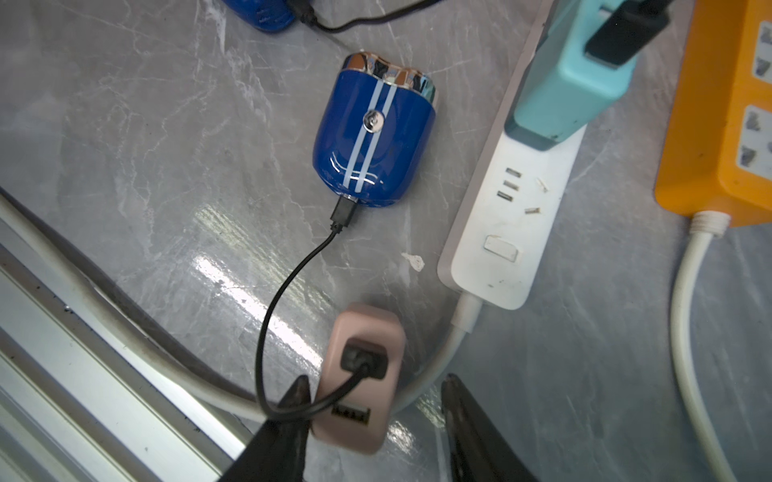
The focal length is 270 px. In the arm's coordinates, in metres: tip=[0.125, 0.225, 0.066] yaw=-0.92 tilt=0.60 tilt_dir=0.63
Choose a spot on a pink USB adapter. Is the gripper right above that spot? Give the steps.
Pink USB adapter: at (375, 395)
Where the gripper would land: (378, 389)
Offset right in the image ≈ -0.001 m
Offset up in the image ≈ -0.002 m
Image right, in the arm's axes = (cos(yaw), sin(yaw)) = (cos(-0.92), sin(-0.92)) = (0.606, -0.796)
Image up, in the arm's axes = (-sin(yaw), cos(yaw)) = (0.796, 0.606)
Move = offset right · image right + offset up · image up = -0.001 · (0.606, -0.796) + (-0.002) · (0.796, 0.606) = (-0.002, 0.000) m
Goal = tip + move = (0.125, 0.225) + (-0.002, 0.000) = (0.123, 0.225) m
Length of the move = √((-0.002)² + 0.000²) = 0.002 m
Lined up (within 0.02 m)? 0.002 < 0.02, so yes
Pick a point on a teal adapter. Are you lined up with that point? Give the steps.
Teal adapter: at (572, 84)
Where the gripper would land: (378, 389)
Offset right in the image ≈ 0.070 m
Offset up in the image ≈ 0.101 m
Image right, in the arm's axes = (cos(yaw), sin(yaw)) = (cos(-0.92), sin(-0.92)) = (0.606, -0.796)
Image up, in the arm's axes = (-sin(yaw), cos(yaw)) = (0.796, 0.606)
Move = offset right · image right + offset up · image up = 0.070 · (0.606, -0.796) + 0.101 · (0.796, 0.606) = (0.123, 0.005) m
Goal = tip + move = (0.125, 0.225) + (0.123, 0.005) = (0.248, 0.230) m
Length of the move = √(0.123² + 0.005²) = 0.123 m
Lined up (within 0.02 m)? 0.123 ≥ 0.02, so no
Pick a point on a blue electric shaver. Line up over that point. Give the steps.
Blue electric shaver: at (373, 133)
Where the gripper would land: (378, 389)
Offset right in the image ≈ -0.004 m
Offset up in the image ≈ 0.101 m
Image right, in the arm's axes = (cos(yaw), sin(yaw)) = (cos(-0.92), sin(-0.92)) = (0.606, -0.796)
Image up, in the arm's axes = (-sin(yaw), cos(yaw)) = (0.796, 0.606)
Move = offset right · image right + offset up · image up = -0.004 · (0.606, -0.796) + 0.101 · (0.796, 0.606) = (0.078, 0.064) m
Goal = tip + move = (0.125, 0.225) + (0.078, 0.064) = (0.203, 0.289) m
Length of the move = √(0.078² + 0.064²) = 0.101 m
Lined up to begin with (within 0.02 m)? 0.101 ≥ 0.02, so no
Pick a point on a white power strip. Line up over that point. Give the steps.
White power strip: at (501, 217)
Where the gripper would land: (378, 389)
Offset right in the image ≈ 0.061 m
Offset up in the image ≈ 0.064 m
Image right, in the arm's axes = (cos(yaw), sin(yaw)) = (cos(-0.92), sin(-0.92)) = (0.606, -0.796)
Image up, in the arm's axes = (-sin(yaw), cos(yaw)) = (0.796, 0.606)
Move = offset right · image right + offset up · image up = 0.061 · (0.606, -0.796) + 0.064 · (0.796, 0.606) = (0.088, -0.010) m
Goal = tip + move = (0.125, 0.225) + (0.088, -0.010) = (0.213, 0.215) m
Length of the move = √(0.088² + (-0.010)²) = 0.089 m
Lined up to begin with (within 0.02 m)? 0.089 ≥ 0.02, so no
